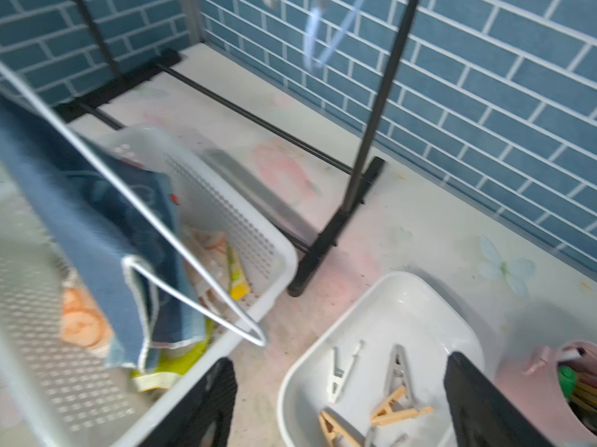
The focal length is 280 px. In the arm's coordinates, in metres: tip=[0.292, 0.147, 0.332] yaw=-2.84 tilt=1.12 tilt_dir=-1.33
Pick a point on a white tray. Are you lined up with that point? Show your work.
White tray: pixel (403, 314)
Going straight down, the gripper lands at: (301, 416)
Offset right in the image ≈ 0.147 m
Offset up in the image ≈ 0.124 m
Image right, in the arm's axes = (cos(yaw), sin(yaw)) = (cos(-2.84), sin(-2.84)) = (-0.955, -0.297)
Image up, in the arm's axes = (-sin(yaw), cos(yaw)) = (0.297, -0.955)
Move = offset right × image right + offset up × image up = 0.147 × (-0.955, -0.297) + 0.124 × (0.297, -0.955) = (-0.104, -0.162) m
New position = tip + move = (0.292, 0.147) + (-0.104, -0.162) = (0.188, -0.015) m
Length of the move = √((-0.104)² + (-0.162)²) = 0.193 m
Lined up (within 0.02 m)? 0.193 ≥ 0.02, so no
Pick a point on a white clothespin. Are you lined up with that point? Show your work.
White clothespin: pixel (339, 375)
Going straight down, the gripper lands at: (301, 416)
Offset right in the image ≈ 0.048 m
Offset up in the image ≈ 0.044 m
Image right, in the arm's axes = (cos(yaw), sin(yaw)) = (cos(-2.84), sin(-2.84)) = (-0.955, -0.297)
Image up, in the arm's axes = (-sin(yaw), cos(yaw)) = (0.297, -0.955)
Move = offset right × image right + offset up × image up = 0.048 × (-0.955, -0.297) + 0.044 × (0.297, -0.955) = (-0.033, -0.056) m
New position = tip + move = (0.292, 0.147) + (-0.033, -0.056) = (0.259, 0.091) m
Length of the move = √((-0.033)² + (-0.056)²) = 0.065 m
Lined up (within 0.02 m)? 0.065 ≥ 0.02, so no
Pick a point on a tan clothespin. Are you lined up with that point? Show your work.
Tan clothespin: pixel (334, 430)
Going straight down, the gripper lands at: (301, 416)
Offset right in the image ≈ 0.040 m
Offset up in the image ≈ -0.012 m
Image right, in the arm's axes = (cos(yaw), sin(yaw)) = (cos(-2.84), sin(-2.84)) = (-0.955, -0.297)
Image up, in the arm's axes = (-sin(yaw), cos(yaw)) = (0.297, -0.955)
Move = offset right × image right + offset up × image up = 0.040 × (-0.955, -0.297) + (-0.012) × (0.297, -0.955) = (-0.042, 0.000) m
New position = tip + move = (0.292, 0.147) + (-0.042, 0.000) = (0.250, 0.147) m
Length of the move = √((-0.042)² + 0.000²) = 0.042 m
Lined up (within 0.02 m)? 0.042 ≥ 0.02, so no
